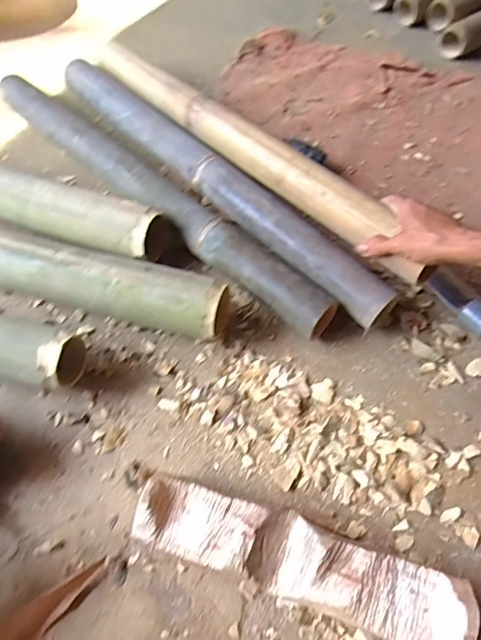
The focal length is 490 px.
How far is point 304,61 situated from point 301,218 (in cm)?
44.5

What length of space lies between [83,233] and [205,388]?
25.0 cm

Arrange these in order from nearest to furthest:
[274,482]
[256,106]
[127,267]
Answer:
[274,482] → [127,267] → [256,106]

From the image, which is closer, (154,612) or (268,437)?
(154,612)

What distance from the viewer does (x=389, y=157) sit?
0.73m

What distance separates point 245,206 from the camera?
640 millimetres

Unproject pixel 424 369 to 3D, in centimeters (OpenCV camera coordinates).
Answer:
(21.8, 5.9, 57.3)

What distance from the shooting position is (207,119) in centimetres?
67.9

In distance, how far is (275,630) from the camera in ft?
1.49

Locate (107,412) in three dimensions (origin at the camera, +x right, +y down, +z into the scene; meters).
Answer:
(-0.153, 0.106, 0.559)

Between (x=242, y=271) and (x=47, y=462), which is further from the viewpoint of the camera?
(x=242, y=271)

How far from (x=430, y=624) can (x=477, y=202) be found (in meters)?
0.54

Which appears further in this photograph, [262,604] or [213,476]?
[213,476]

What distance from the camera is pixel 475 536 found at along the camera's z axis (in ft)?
1.60

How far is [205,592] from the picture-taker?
1.545 feet

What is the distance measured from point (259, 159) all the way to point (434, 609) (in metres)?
0.53

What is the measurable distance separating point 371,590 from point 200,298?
328 mm

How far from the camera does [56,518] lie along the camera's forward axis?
1.657 ft

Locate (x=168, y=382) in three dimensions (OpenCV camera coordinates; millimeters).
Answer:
(-86, 75, 578)

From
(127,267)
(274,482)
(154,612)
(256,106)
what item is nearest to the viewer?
(154,612)

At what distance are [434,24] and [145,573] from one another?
1.03 meters

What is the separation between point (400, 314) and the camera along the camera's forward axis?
0.60m

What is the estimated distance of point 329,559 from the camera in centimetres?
43.1
